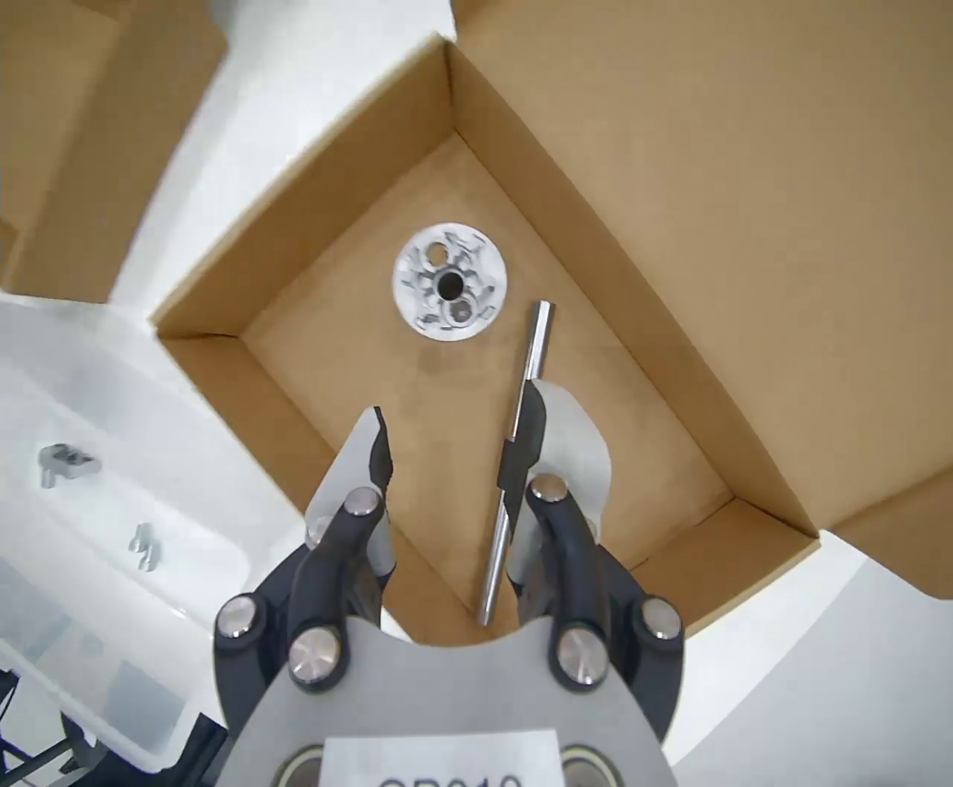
Q: Not the length, the width: how wide is the round metal flange near x=448, y=279?
A: 5.8 centimeters
